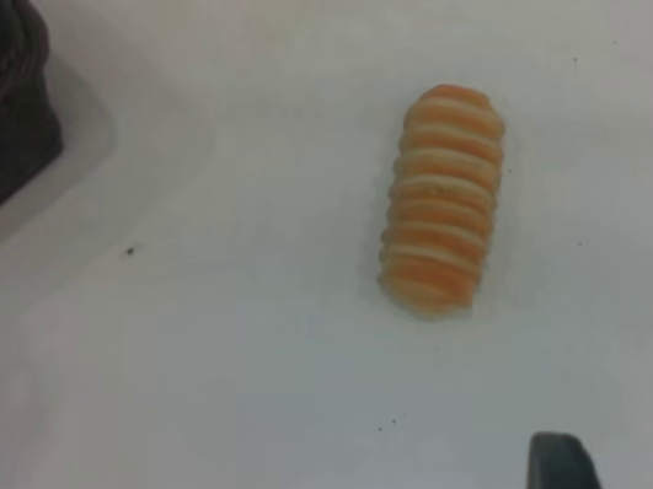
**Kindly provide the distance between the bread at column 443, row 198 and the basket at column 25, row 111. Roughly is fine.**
0.25 m

